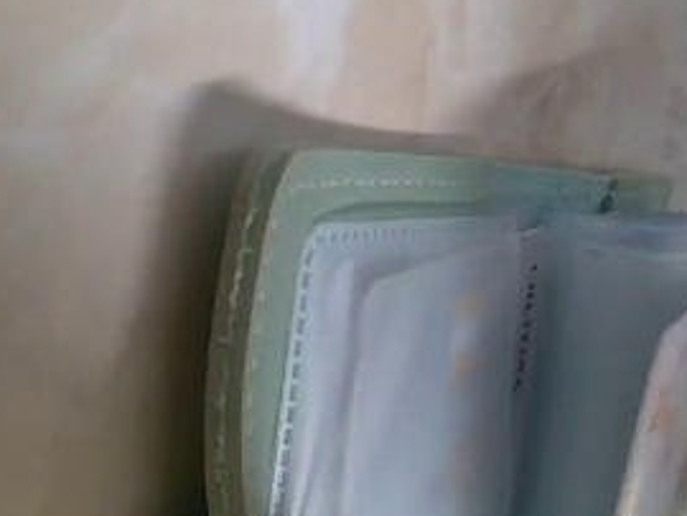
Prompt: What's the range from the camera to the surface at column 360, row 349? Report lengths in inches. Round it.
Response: About 4 in from the camera.

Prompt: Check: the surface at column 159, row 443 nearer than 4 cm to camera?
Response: No

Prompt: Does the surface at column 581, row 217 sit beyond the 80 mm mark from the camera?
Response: Yes

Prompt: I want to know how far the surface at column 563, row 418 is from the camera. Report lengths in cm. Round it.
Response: About 14 cm.

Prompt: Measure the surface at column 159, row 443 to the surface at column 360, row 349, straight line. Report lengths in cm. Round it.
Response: The distance is about 2 cm.

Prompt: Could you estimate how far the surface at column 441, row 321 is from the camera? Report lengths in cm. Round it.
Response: About 12 cm from the camera.

